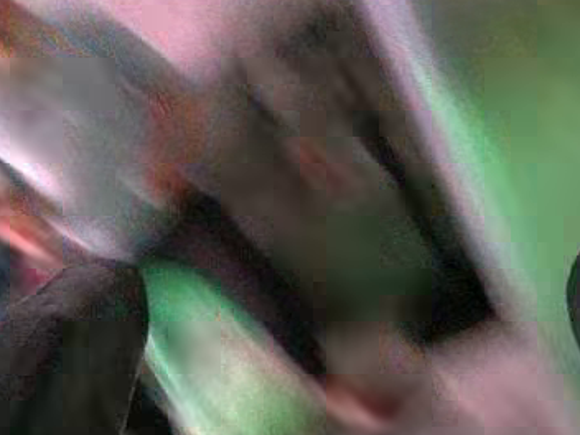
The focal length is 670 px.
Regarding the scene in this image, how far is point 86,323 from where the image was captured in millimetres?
78

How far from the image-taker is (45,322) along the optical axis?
0.075 meters

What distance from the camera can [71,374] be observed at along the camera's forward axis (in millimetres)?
73

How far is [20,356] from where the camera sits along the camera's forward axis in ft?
0.228
